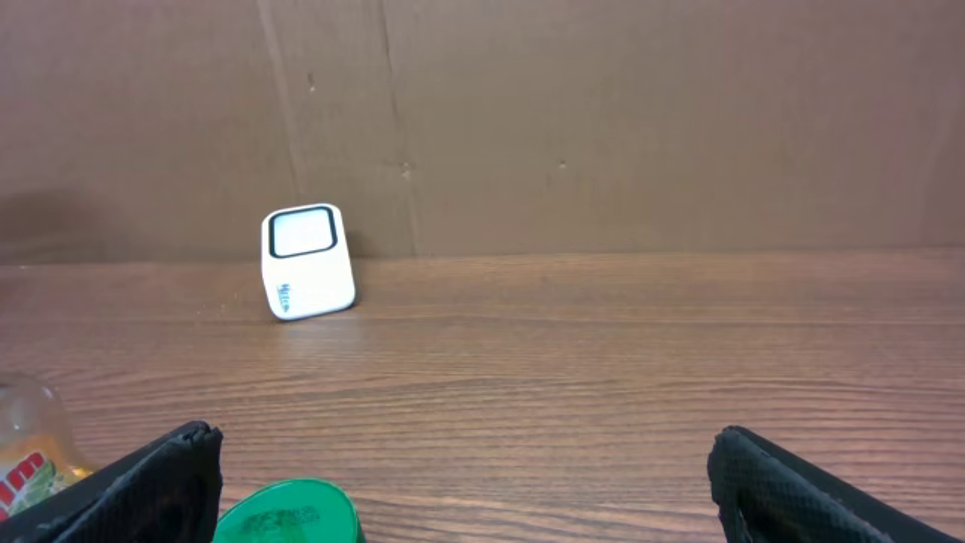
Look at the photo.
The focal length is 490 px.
If a robot mixed up left and right and fetched what it thought was the left one of the green lid and the bottle @ (41, 462) in this image, which would it bring, the green lid or the bottle @ (41, 462)?
Answer:
The green lid
Suppose the green lid was the goal and the gripper had been traveling to the right as the camera sees it. Has it overshot or stopped short?
Answer:
Overshot
